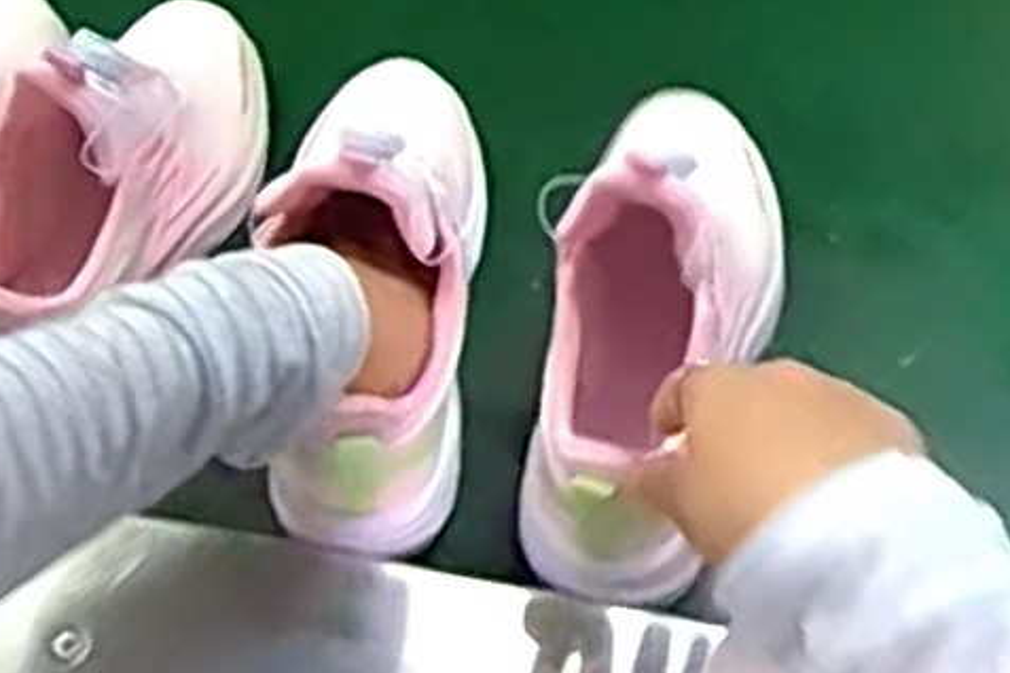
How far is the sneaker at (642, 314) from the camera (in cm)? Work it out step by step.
Opposite edges: (684, 87), (629, 606)
True size across the view ≈ 22.0 cm
Size in pixels = sqrt((684 - 629)^2 + (606 - 87)^2) = 522 px
Focal length ≈ 1520 px
Distance from the camera = focal length * true size / size in pixels = 1520 * 22.0 / 522 = 64.1 cm
